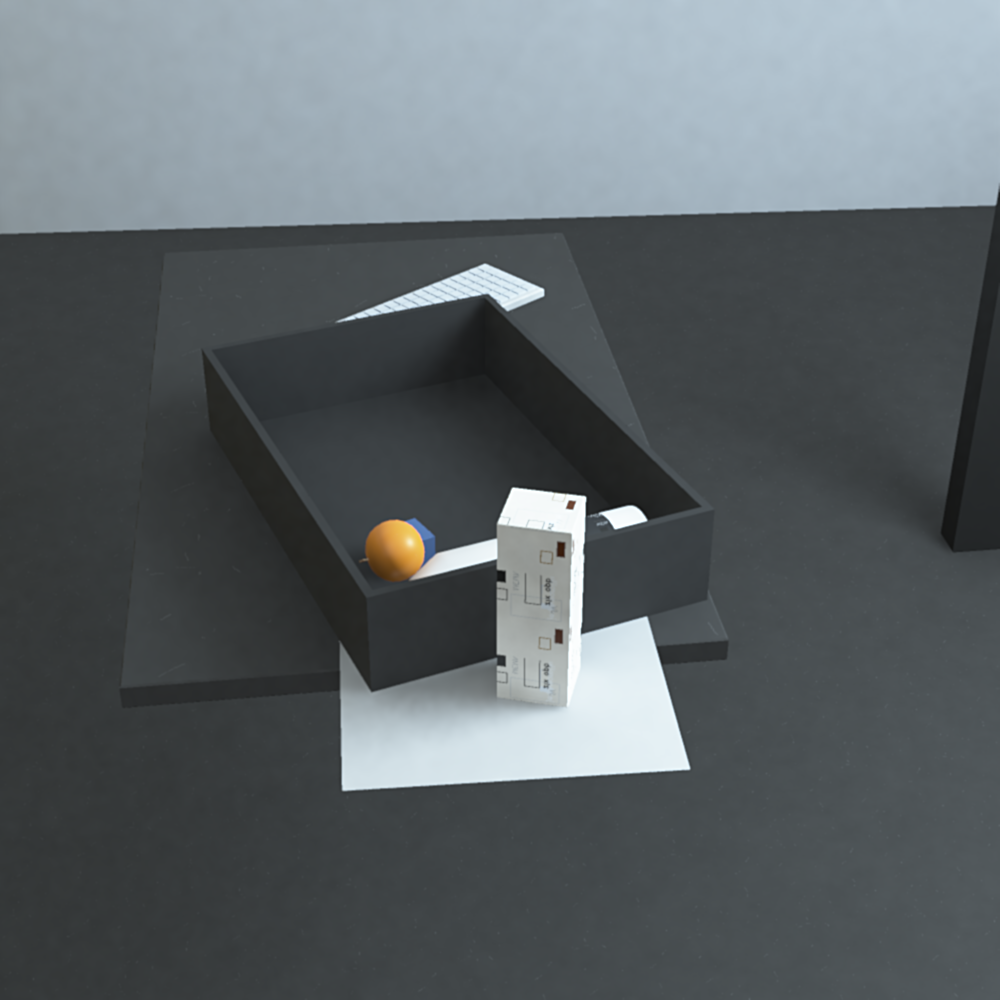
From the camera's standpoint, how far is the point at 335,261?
2641 millimetres

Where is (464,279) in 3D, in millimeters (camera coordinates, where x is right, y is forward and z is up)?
(-54, 2546, 337)

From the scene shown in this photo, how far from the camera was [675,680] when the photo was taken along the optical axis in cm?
282.9

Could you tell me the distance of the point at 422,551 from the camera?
69.83 inches

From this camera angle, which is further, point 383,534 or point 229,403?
point 229,403

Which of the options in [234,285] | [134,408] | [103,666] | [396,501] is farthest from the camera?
[134,408]

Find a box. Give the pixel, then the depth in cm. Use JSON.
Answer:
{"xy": [539, 596], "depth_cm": 163.3}

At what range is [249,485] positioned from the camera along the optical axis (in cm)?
203.8

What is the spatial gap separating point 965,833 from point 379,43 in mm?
2616

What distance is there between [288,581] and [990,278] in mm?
1560

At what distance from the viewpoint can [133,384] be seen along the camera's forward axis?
12.232 ft

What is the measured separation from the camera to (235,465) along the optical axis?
208.7cm

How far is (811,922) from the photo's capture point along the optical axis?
2362mm

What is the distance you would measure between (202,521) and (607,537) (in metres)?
0.530

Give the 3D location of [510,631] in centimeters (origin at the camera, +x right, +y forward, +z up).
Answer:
(1.0, 166.4, -13.1)

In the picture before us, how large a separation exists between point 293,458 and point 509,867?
73.8 cm

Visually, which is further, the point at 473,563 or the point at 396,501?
the point at 396,501

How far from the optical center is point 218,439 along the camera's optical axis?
84.53 inches
